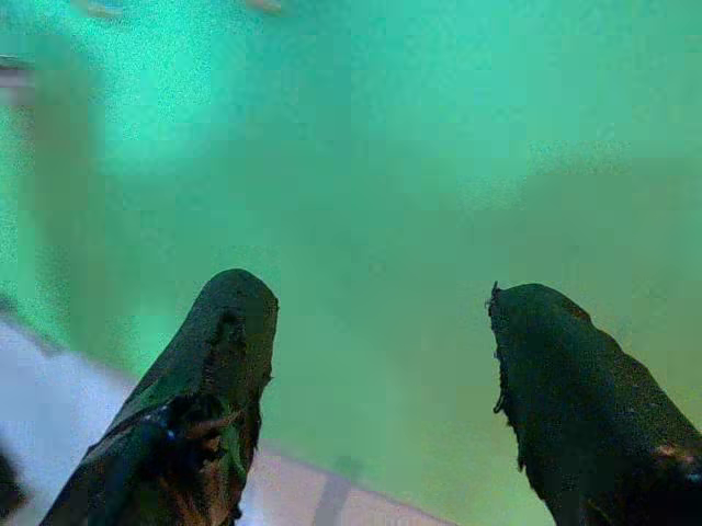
The z-distance from the camera to point (577, 37) is 0.132 m.
Point (400, 132) lies at a distance from point (577, 37) of about 0.064 m.
From the viewpoint of this photo, point (145, 123) is 0.224 m away.
The segment joining point (348, 147) and point (562, 509) has a length of 0.146 m.
The depth offset of point (348, 147) relative to point (225, 366) is 0.112 m.
When point (282, 115) and point (562, 509) are compared by distance to the camera, the closer is point (562, 509).
Seen from the camera, point (400, 132) lies at a depth of 0.169 m.
The direct distance between point (225, 366) and point (145, 123) works out to 0.197 m.
